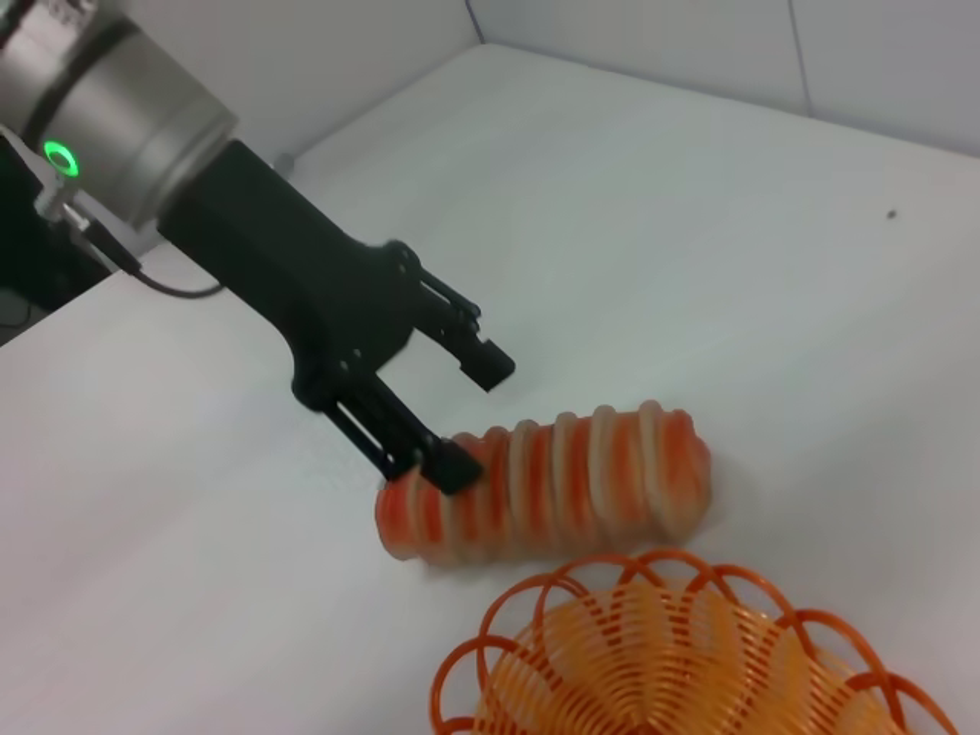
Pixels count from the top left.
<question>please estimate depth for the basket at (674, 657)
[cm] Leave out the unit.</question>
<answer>30.9</answer>
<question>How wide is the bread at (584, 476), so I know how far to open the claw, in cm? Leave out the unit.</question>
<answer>5.6</answer>
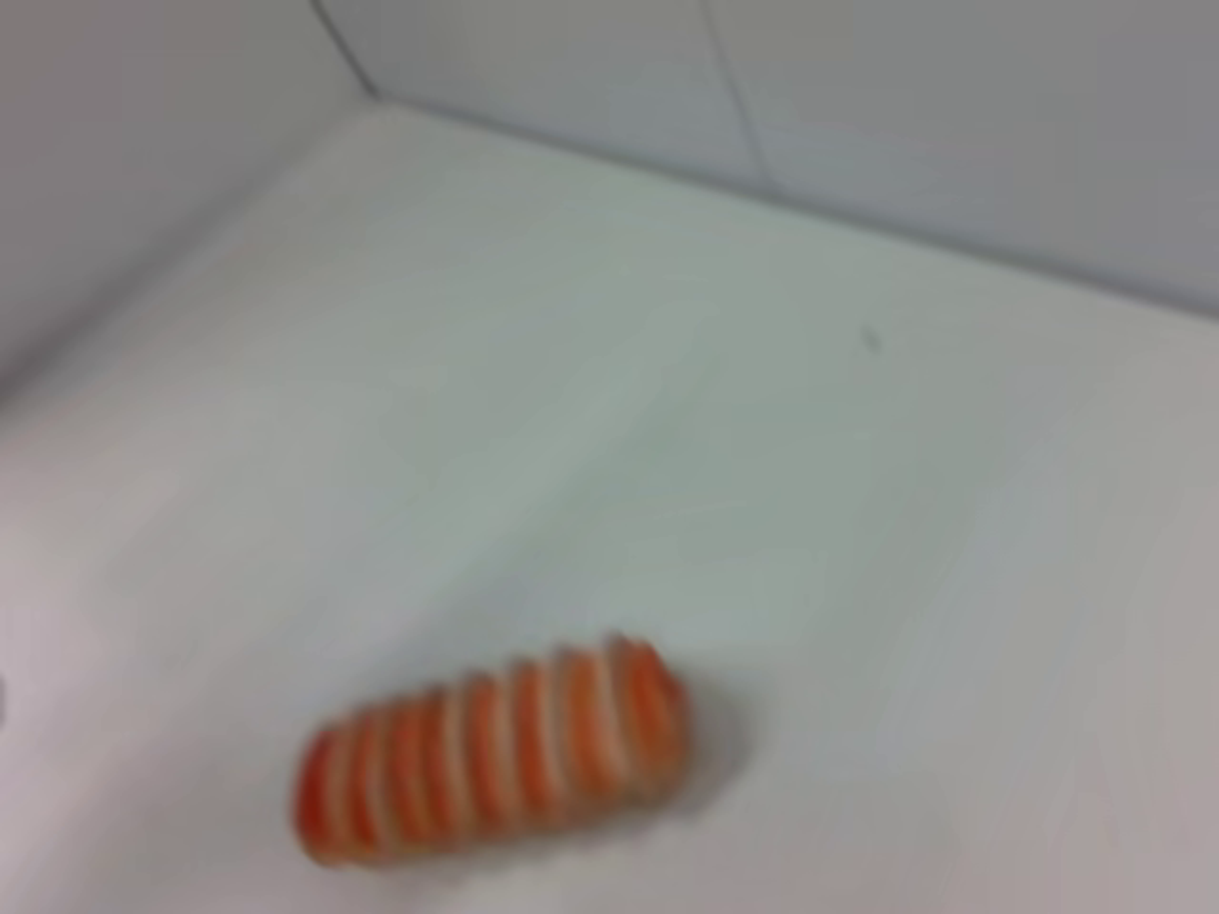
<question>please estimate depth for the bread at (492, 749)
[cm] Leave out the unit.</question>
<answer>35.3</answer>
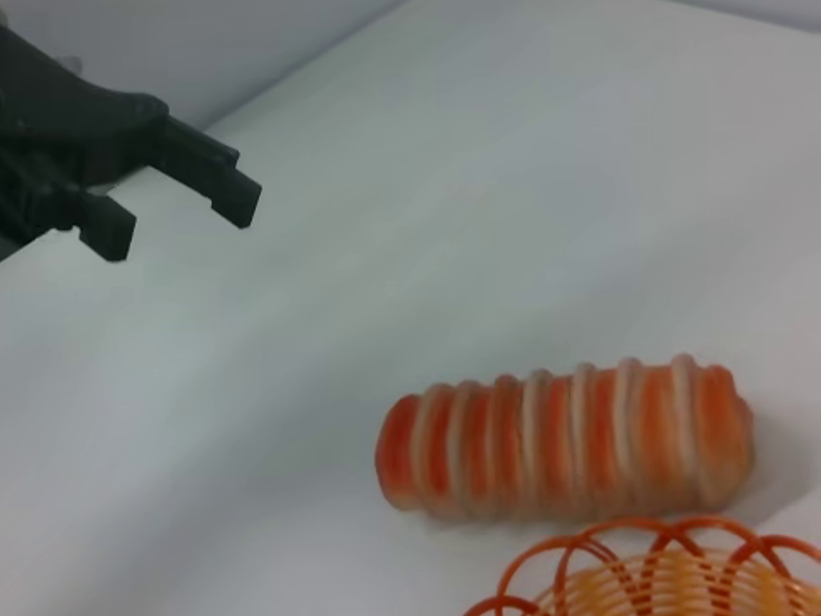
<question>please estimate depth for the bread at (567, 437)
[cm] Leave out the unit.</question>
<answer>37.1</answer>
